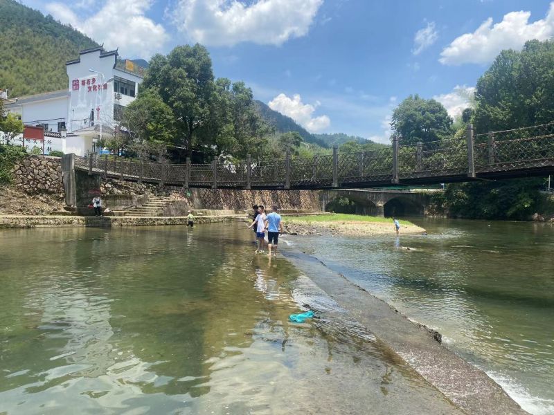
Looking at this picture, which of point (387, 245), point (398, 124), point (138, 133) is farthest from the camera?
point (398, 124)

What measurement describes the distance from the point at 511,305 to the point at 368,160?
26.7 feet

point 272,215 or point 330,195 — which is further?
point 330,195

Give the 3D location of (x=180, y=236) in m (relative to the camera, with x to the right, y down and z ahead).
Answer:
(-5.20, 1.58, 19.59)

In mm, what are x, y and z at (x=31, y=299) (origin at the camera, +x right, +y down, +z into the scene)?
(-4698, 1769, 6965)

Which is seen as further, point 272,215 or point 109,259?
point 272,215

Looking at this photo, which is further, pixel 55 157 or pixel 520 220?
pixel 520 220

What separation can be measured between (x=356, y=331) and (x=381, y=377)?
1642mm

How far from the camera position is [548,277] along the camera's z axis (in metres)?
12.0

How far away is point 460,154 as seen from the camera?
12914 millimetres

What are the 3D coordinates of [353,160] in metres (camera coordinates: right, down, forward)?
(3.30, -2.01, 15.69)

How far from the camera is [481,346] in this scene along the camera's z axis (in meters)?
6.00

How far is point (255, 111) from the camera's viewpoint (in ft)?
146

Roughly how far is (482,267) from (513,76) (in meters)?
39.9

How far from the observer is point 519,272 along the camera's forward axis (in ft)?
41.7

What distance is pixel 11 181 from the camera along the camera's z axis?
2434 centimetres

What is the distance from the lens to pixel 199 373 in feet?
13.8

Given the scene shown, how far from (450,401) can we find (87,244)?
15.0m

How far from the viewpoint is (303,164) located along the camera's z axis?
18266 millimetres

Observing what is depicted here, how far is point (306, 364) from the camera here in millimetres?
4504

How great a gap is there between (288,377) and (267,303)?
3.03 m

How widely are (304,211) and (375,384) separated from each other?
155 feet

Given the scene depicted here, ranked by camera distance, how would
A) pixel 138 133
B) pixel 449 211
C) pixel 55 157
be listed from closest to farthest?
pixel 55 157 → pixel 138 133 → pixel 449 211
